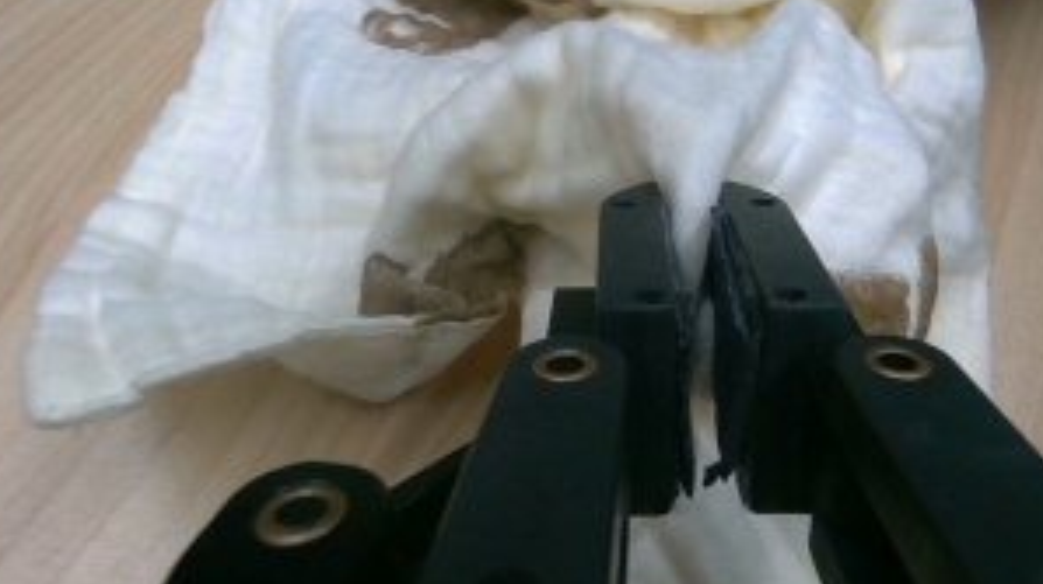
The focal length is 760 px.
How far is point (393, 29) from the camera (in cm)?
16.7
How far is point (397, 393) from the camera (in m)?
0.14
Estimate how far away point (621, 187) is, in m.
0.12
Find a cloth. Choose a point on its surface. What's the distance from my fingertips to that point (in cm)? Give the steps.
Where the fingertips would meet: pixel (701, 272), depth ≈ 11.2 cm
Cloth: pixel (351, 187), depth ≈ 14.1 cm
Forward = object depth - fingertip depth = 14.1 - 11.2 = 2.9 cm
Right of the fingertips ≈ -6.2 cm
Down from the fingertips ≈ -1.5 cm
Total distance = √(forward² + right² + down²) = √(2.9² + (-6.2)² + (-1.5)²) = 7.0 cm
